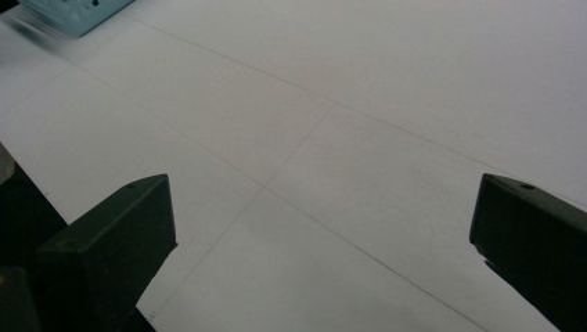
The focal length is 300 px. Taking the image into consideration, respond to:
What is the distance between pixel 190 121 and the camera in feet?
0.87

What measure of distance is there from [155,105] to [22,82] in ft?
0.65

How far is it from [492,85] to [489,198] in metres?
0.19

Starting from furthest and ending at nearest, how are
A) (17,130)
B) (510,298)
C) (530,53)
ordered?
(17,130) → (530,53) → (510,298)

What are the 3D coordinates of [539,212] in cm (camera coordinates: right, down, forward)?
(5.8, 1.1, 7.0)

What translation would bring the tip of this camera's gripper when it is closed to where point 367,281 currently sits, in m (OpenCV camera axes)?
(0.034, 0.057, 0.057)

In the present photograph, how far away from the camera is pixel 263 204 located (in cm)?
20.9

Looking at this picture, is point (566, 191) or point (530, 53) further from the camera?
point (530, 53)

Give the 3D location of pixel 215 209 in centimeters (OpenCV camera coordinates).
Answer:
(-5.5, 3.1, 21.4)

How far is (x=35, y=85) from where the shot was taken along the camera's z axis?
34.1 centimetres

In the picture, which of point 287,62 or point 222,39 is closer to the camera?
point 287,62

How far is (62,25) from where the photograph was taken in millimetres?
372

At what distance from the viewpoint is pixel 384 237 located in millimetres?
181

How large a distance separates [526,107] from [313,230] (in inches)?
6.91

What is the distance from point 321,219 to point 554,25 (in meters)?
0.25

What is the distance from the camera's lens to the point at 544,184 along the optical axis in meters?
0.18

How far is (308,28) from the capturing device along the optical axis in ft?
1.01

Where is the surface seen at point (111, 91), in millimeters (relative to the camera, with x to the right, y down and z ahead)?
(-188, -78, 311)

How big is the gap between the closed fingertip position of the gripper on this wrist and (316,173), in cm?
10.2

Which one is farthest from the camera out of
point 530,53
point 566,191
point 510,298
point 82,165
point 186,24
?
point 186,24

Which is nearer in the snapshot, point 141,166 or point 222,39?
point 141,166

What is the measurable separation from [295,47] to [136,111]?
166mm

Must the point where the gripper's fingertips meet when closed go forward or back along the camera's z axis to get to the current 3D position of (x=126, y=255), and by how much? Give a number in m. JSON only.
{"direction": "back", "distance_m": 0.045}

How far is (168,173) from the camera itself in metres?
0.24

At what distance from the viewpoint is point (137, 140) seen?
0.872ft

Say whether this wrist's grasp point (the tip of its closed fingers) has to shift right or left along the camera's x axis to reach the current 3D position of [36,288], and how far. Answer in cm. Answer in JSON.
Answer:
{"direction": "left", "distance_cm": 5.6}

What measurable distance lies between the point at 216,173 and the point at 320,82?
119 mm
